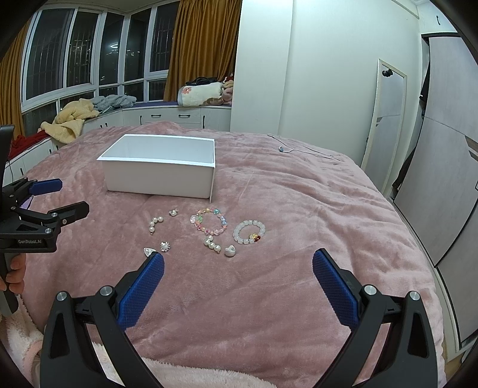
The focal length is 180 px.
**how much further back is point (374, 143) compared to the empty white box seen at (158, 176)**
34.1 inches

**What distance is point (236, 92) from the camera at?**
48.4 inches

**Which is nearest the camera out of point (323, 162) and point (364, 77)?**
point (323, 162)

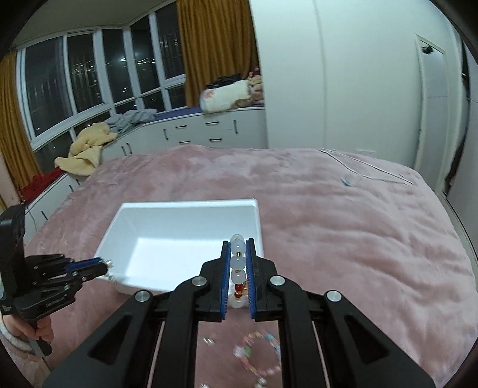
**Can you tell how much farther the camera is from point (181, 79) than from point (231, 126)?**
14.1 inches

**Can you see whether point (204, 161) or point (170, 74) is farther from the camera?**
point (170, 74)

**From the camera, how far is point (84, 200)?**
25.2 inches

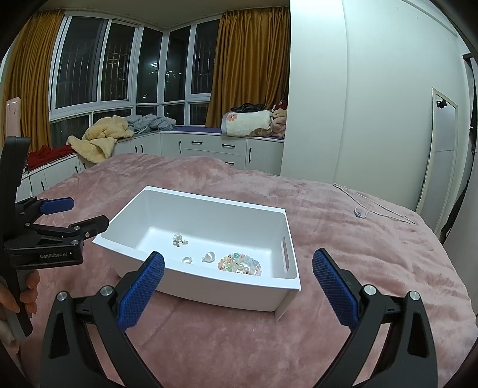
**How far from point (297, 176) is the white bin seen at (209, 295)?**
44.7 inches

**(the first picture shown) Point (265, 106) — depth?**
49.9 inches

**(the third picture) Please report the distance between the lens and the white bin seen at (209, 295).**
9.1 inches

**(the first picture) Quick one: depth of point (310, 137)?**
54.1 inches

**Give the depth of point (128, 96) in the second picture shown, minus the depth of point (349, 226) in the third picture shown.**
64.0 inches

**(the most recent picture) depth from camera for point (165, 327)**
8.0 inches

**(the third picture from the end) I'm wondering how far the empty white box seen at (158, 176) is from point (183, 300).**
10.8 inches

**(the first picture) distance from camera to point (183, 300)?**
9.1 inches

